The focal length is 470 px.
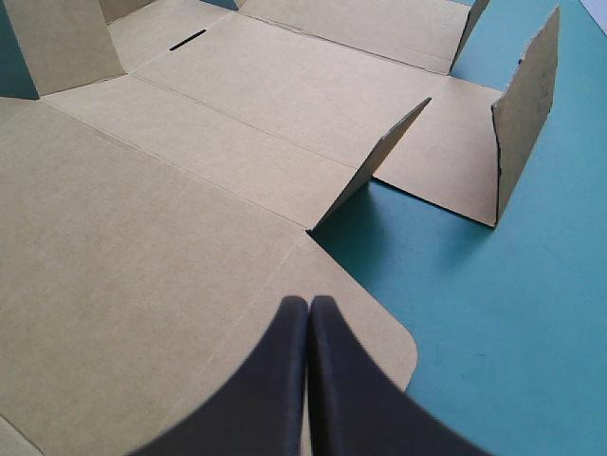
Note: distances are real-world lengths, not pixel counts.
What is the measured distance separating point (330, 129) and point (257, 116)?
0.069 m

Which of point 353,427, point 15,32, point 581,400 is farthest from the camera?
point 15,32

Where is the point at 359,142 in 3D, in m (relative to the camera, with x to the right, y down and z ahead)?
(0.051, -0.055, 0.410)

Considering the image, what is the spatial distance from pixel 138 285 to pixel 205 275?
0.042m

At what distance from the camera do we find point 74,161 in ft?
1.250

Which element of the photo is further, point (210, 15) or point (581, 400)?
point (210, 15)

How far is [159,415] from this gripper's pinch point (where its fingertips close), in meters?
0.165

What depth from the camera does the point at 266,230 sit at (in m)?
0.338

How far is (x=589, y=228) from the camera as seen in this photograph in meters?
0.349

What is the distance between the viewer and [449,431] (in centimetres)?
6.6

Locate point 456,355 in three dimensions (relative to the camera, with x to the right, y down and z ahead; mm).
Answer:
(91, 88, 276)

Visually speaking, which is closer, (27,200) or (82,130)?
(27,200)

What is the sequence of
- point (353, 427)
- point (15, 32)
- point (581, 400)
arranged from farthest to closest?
point (15, 32) > point (581, 400) > point (353, 427)

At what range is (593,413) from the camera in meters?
0.255

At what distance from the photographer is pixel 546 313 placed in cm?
29.8

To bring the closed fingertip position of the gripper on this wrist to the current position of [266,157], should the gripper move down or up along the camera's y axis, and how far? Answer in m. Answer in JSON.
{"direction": "up", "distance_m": 0.073}

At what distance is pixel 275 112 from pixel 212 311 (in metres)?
0.213

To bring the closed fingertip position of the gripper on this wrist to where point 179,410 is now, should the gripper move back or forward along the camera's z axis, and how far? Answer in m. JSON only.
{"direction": "forward", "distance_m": 0.127}

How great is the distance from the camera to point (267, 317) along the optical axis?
28.8 centimetres

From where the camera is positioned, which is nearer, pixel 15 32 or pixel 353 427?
pixel 353 427

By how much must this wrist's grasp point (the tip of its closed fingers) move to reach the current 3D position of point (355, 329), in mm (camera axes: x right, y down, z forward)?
(31, 43, 163)

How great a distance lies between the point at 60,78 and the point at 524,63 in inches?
15.30

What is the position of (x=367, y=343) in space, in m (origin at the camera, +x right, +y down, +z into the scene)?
(0.039, 0.082, 0.279)

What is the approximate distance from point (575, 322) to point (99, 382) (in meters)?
0.284

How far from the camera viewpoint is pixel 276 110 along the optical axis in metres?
0.439

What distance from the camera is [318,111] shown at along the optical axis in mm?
440

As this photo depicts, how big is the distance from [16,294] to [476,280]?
29.4cm
